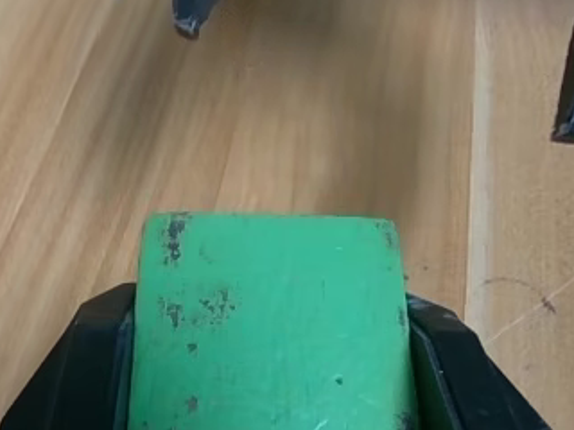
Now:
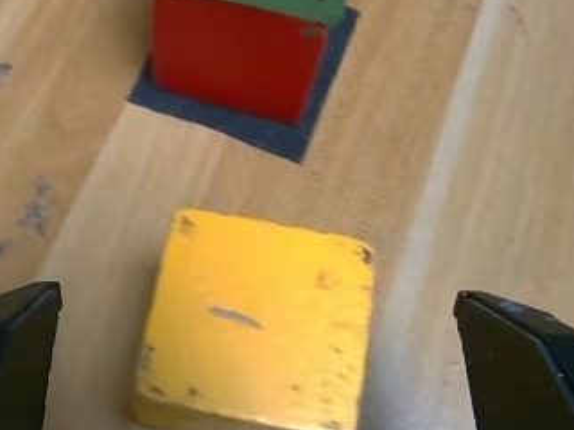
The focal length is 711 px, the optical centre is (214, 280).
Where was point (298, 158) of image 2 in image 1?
out of view
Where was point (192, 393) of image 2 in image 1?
moved
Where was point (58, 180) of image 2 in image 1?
out of view
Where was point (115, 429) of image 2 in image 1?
out of view
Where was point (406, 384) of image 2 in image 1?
out of view
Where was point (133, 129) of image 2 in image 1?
out of view
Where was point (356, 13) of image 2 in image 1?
out of view
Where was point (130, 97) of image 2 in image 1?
out of view
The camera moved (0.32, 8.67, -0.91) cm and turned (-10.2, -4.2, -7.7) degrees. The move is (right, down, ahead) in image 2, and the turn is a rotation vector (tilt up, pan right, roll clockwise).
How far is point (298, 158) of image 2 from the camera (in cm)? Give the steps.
Match in image 1: out of view, so can't triangulate
Estimated depth: about 18.2 cm
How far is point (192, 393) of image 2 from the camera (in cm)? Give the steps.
Match in image 1: it moved, so can't triangulate
Estimated depth: about 12.3 cm
